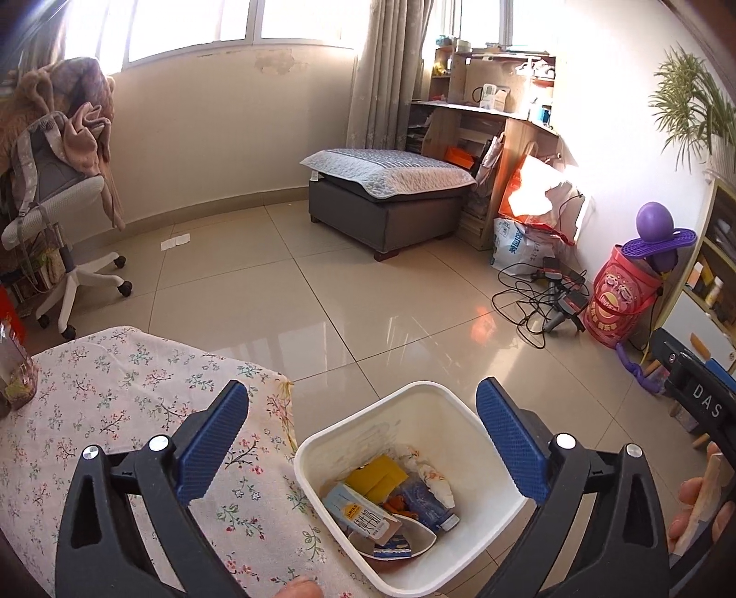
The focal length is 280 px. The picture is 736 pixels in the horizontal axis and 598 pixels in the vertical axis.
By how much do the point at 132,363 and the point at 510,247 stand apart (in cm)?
132.0

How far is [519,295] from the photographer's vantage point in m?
1.023

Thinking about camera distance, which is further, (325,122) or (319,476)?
(325,122)

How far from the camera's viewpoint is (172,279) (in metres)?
0.960

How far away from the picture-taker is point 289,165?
1572 millimetres

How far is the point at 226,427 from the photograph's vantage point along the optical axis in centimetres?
8.7

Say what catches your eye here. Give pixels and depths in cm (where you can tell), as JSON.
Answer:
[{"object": "tiled floor", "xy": [359, 323], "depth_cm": 84.3}, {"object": "pale blue carton", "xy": [363, 513], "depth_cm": 33.4}, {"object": "grey ottoman", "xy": [391, 207], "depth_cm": 99.6}, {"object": "floral cloth", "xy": [115, 394]}, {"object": "white square plastic bin", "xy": [498, 501], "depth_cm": 27.9}]

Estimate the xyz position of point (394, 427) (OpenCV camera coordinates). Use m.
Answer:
(0.047, 0.181, 0.391)

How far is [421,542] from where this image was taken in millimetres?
326

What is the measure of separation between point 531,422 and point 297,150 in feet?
5.964

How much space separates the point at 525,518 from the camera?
1.288ft

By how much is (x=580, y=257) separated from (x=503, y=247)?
0.418m

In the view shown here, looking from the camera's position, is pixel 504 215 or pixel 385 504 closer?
pixel 385 504

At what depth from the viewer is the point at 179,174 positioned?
1.269 meters

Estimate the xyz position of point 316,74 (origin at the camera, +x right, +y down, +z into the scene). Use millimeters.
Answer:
(-274, -1373, 1265)

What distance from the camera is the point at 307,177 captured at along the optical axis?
5.496 feet

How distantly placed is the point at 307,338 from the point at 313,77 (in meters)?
1.531
